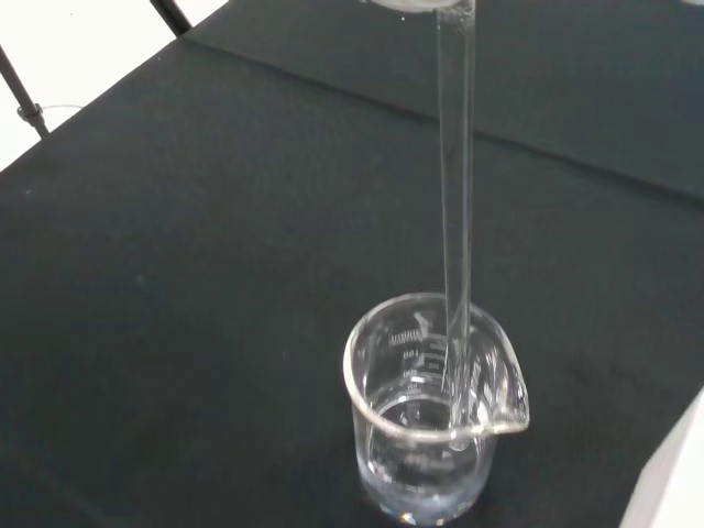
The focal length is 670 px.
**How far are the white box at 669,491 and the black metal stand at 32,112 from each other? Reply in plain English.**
Looks like 1053 millimetres.

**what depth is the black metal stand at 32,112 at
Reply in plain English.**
The depth is 1044 millimetres.

